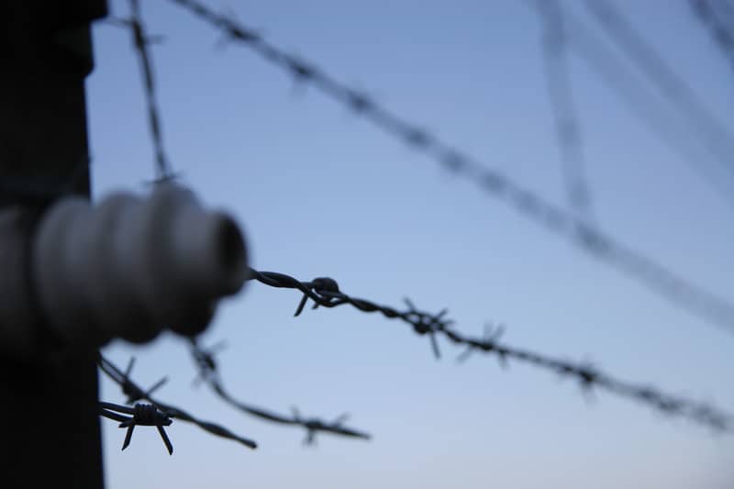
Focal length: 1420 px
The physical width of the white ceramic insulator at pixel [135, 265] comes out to 0.05m.
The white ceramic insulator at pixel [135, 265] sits 0.49m from the camera.
